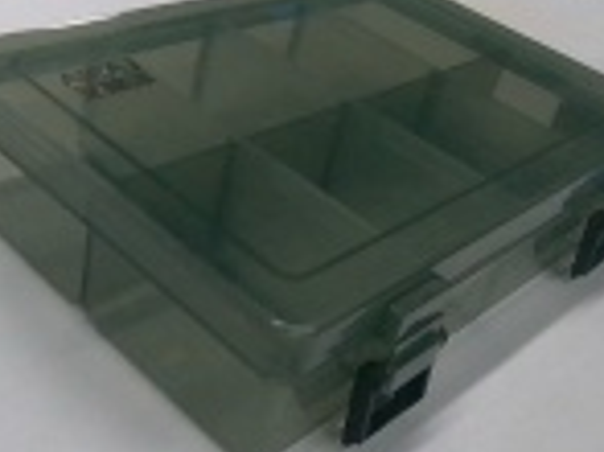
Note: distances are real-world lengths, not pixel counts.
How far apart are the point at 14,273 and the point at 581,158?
0.17 metres

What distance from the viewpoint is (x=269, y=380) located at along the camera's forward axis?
18.1cm

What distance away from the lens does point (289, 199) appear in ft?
0.71

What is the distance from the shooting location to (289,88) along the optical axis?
268mm

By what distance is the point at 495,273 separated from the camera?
9.91 inches

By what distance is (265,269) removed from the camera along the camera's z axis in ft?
0.62

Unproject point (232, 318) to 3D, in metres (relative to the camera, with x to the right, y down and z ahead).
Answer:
(-0.015, 0.019, 0.181)

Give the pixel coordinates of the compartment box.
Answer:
(302,166)

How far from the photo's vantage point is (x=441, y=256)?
208mm

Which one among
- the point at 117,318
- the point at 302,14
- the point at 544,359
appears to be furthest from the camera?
the point at 302,14

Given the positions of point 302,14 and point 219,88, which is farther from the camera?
point 302,14

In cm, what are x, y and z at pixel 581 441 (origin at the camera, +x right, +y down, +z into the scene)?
(7.2, 5.6, 23.5)

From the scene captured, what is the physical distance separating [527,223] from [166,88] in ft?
0.35

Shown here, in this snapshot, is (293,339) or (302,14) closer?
(293,339)

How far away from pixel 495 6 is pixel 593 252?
0.834 feet

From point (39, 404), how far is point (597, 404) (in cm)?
14.9

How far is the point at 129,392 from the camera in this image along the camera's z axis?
0.692ft

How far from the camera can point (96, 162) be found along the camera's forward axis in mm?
207
